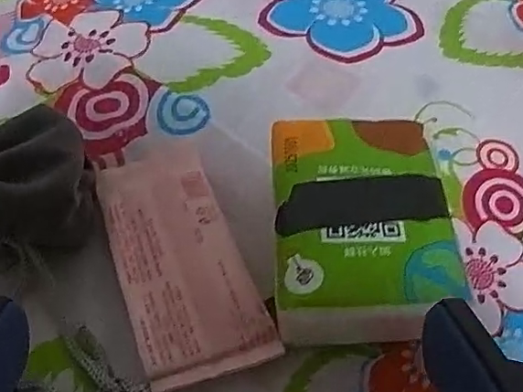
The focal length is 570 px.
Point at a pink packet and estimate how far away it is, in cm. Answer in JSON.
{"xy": [200, 320], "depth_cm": 15.7}
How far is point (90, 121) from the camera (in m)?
0.236
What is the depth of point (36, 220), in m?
0.169
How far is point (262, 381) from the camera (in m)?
0.149
